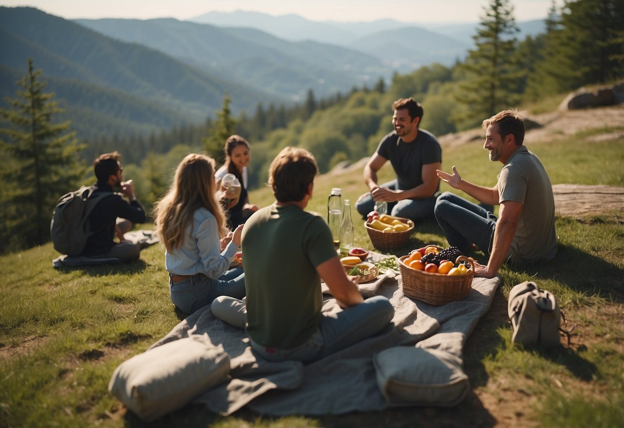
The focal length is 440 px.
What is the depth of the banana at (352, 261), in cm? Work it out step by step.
Endpoints: (340, 261), (361, 261)
Physical size ≈ 28.0 cm
Size in pixels = 361 - 340 = 21 px
Distance from the camera = focal length * physical size / size in pixels = 440 * 28.0 / 21 = 586.7 cm
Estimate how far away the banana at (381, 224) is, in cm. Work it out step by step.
Endpoints: (372, 220), (389, 227)
Physical size ≈ 30.5 cm
Size in pixels = sqrt((389 - 372)^2 + (227 - 220)^2) = 18 px
Distance from the camera = focal length * physical size / size in pixels = 440 * 30.5 / 18 = 745.6 cm
